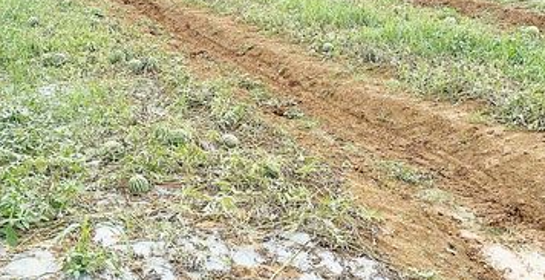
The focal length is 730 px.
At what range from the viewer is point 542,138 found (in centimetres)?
712

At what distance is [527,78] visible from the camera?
8.32 metres

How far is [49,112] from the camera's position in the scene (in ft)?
21.6

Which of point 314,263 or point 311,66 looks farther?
point 311,66

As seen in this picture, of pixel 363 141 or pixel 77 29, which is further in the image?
pixel 77 29

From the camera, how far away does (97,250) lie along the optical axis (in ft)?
13.9

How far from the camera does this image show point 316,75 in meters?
9.44

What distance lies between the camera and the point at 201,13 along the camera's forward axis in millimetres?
13307

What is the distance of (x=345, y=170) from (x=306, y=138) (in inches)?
37.9

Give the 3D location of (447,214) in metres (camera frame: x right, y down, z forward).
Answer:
(1.46, 0.63, 6.22)

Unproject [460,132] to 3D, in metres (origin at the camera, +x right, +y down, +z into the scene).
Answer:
(1.89, -0.08, 7.52)

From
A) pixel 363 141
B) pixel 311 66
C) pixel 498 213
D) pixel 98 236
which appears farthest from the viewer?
pixel 311 66

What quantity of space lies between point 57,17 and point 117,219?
321 inches

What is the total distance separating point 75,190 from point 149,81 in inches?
148

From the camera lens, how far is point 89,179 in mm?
5296

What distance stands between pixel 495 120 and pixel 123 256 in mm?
4696

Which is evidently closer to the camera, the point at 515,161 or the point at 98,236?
the point at 98,236

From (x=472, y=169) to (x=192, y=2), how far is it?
28.2 feet

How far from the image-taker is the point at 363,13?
11.6m

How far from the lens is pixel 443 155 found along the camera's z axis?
23.9 feet

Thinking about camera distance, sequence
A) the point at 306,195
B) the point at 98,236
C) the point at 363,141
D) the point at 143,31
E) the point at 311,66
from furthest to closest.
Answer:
the point at 143,31
the point at 311,66
the point at 363,141
the point at 306,195
the point at 98,236

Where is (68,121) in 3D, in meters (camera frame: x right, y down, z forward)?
(-1.85, -0.17, 6.51)

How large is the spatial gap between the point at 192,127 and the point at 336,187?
152 centimetres
